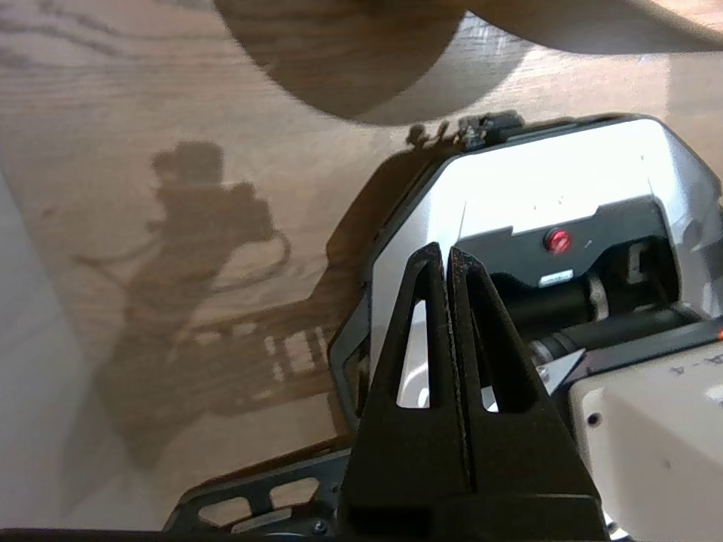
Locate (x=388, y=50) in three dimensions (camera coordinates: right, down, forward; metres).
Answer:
(0.044, -0.351, 0.774)

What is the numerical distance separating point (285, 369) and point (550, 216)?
582 millimetres

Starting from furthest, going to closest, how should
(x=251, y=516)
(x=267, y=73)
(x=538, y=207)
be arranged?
(x=267, y=73), (x=538, y=207), (x=251, y=516)

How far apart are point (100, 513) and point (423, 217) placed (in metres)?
0.771

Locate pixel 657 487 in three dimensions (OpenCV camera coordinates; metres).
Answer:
(0.195, 0.143, 0.303)

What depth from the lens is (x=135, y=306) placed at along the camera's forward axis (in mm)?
876

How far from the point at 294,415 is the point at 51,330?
439 mm

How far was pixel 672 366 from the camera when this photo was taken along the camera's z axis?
0.352 meters

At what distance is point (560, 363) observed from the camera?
38.7 cm

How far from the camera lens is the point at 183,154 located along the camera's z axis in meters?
0.796

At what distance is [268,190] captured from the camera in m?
0.825

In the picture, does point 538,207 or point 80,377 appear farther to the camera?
point 80,377

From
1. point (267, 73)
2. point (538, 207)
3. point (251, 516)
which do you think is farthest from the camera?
point (267, 73)

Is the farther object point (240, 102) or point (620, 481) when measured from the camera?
point (240, 102)

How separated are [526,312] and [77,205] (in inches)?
28.02

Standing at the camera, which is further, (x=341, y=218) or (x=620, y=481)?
(x=341, y=218)

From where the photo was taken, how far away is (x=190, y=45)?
74.7 cm

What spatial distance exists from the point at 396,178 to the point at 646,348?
1.744 ft

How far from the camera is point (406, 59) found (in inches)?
30.73

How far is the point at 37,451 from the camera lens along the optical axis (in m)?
0.759

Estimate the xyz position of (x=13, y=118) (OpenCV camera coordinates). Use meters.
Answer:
(-0.527, -0.232, 0.788)

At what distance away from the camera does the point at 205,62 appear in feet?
2.477

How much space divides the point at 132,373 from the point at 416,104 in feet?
2.271
